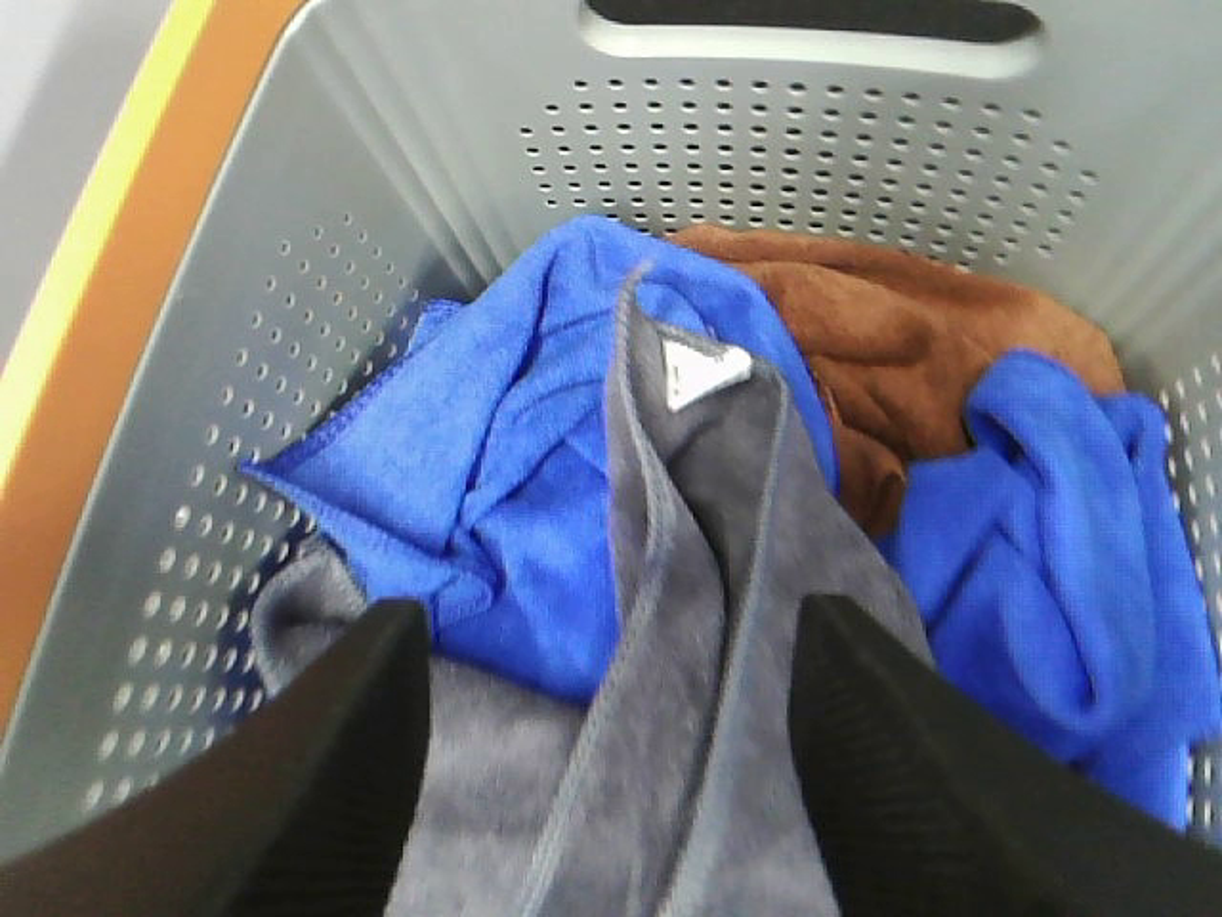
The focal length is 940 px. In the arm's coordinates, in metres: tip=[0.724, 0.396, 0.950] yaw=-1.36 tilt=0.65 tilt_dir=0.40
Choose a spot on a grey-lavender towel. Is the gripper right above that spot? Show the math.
Grey-lavender towel: pixel (686, 631)
Where the gripper would land: (658, 672)
Gap right in the picture ≈ 0.006 m
Gap up in the picture ≈ 0.010 m
Picture right, in the arm's axes = (cos(yaw), sin(yaw)) = (cos(-1.36), sin(-1.36)) = (0.209, -0.978)
Picture up, in the arm's axes = (-sin(yaw), cos(yaw)) = (0.978, 0.209)
Move = gap right · picture right + gap up · picture up = 0.006 · (0.209, -0.978) + 0.010 · (0.978, 0.209) = (0.011, -0.004) m
New position = tip + move = (0.724, 0.396) + (0.011, -0.004) = (0.735, 0.392) m
Distance to move = √(0.011² + (-0.004)²) = 0.012 m
Lined up (within 0.02 m)? 0.012 < 0.02, so yes
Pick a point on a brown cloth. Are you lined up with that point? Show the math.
Brown cloth: pixel (896, 344)
Where the gripper would land: (658, 672)
Gap right in the picture ≈ 0.074 m
Gap up in the picture ≈ 0.107 m
Picture right, in the arm's axes = (cos(yaw), sin(yaw)) = (cos(-1.36), sin(-1.36)) = (0.209, -0.978)
Picture up, in the arm's axes = (-sin(yaw), cos(yaw)) = (0.978, 0.209)
Move = gap right · picture right + gap up · picture up = 0.074 · (0.209, -0.978) + 0.107 · (0.978, 0.209) = (0.120, -0.050) m
New position = tip + move = (0.724, 0.396) + (0.120, -0.050) = (0.844, 0.346) m
Distance to move = √(0.120² + (-0.050)²) = 0.130 m
Lined up (within 0.02 m)? 0.130 ≥ 0.02, so no
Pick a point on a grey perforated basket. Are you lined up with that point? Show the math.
Grey perforated basket: pixel (382, 172)
Where the gripper would land: (658, 672)
Gap right in the picture ≈ -0.082 m
Gap up in the picture ≈ 0.142 m
Picture right, in the arm's axes = (cos(yaw), sin(yaw)) = (cos(-1.36), sin(-1.36)) = (0.209, -0.978)
Picture up, in the arm's axes = (-sin(yaw), cos(yaw)) = (0.978, 0.209)
Move = gap right · picture right + gap up · picture up = -0.082 · (0.209, -0.978) + 0.142 · (0.978, 0.209) = (0.122, 0.110) m
New position = tip + move = (0.724, 0.396) + (0.122, 0.110) = (0.846, 0.506) m
Distance to move = √(0.122² + 0.110²) = 0.164 m
Lined up (within 0.02 m)? 0.164 ≥ 0.02, so no
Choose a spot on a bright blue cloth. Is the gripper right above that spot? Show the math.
Bright blue cloth: pixel (516, 438)
Where the gripper would land: (658, 672)
Gap right in the picture ≈ -0.044 m
Gap up in the picture ≈ 0.067 m
Picture right, in the arm's axes = (cos(yaw), sin(yaw)) = (cos(-1.36), sin(-1.36)) = (0.209, -0.978)
Picture up, in the arm's axes = (-sin(yaw), cos(yaw)) = (0.978, 0.209)
Move = gap right · picture right + gap up · picture up = -0.044 · (0.209, -0.978) + 0.067 · (0.978, 0.209) = (0.056, 0.057) m
New position = tip + move = (0.724, 0.396) + (0.056, 0.057) = (0.780, 0.453) m
Distance to move = √(0.056² + 0.057²) = 0.080 m
Lined up (within 0.02 m)? 0.080 ≥ 0.02, so no
